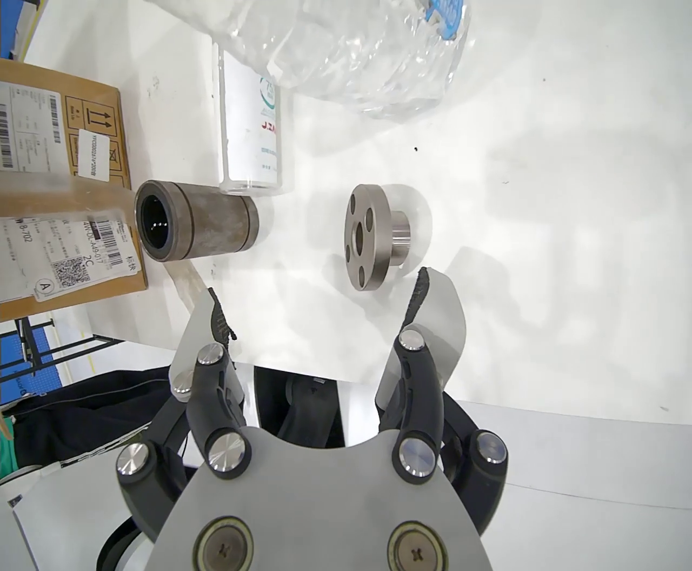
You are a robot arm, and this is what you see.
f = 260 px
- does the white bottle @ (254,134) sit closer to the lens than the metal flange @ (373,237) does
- no
